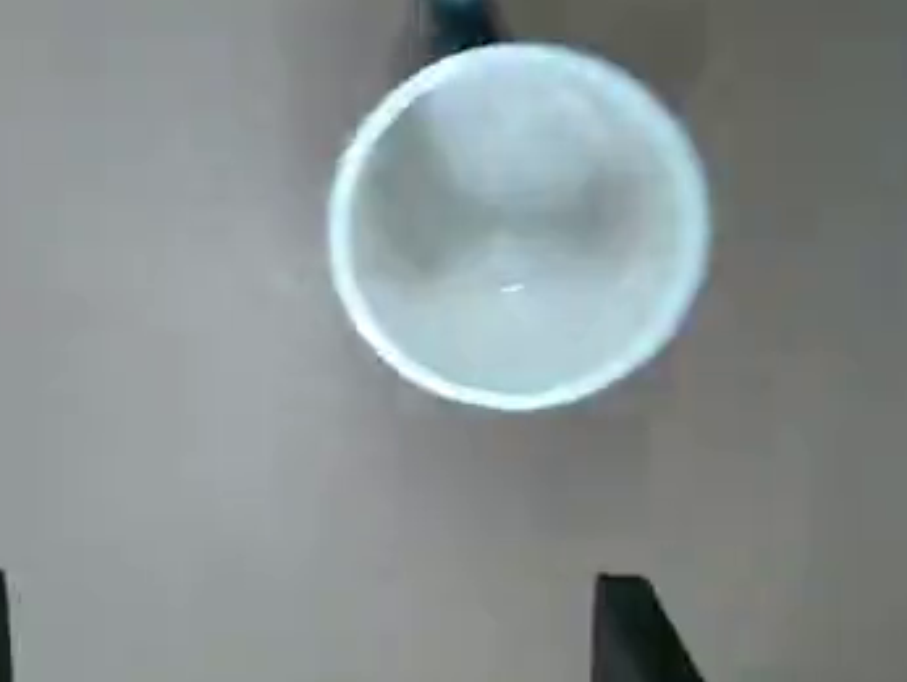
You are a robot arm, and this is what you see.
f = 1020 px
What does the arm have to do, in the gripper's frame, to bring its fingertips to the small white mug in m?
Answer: Right by 0.057 metres, up by 0.045 metres and forward by 0.193 metres.
